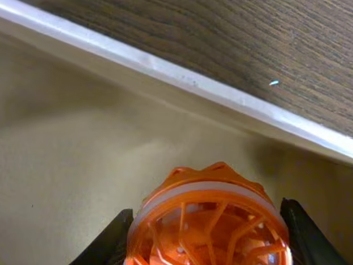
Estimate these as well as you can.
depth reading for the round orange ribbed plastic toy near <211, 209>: 8 cm
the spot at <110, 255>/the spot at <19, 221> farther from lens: The spot at <19, 221>
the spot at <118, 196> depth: 15 cm
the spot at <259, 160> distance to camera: 16 cm
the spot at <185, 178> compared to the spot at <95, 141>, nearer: The spot at <185, 178>
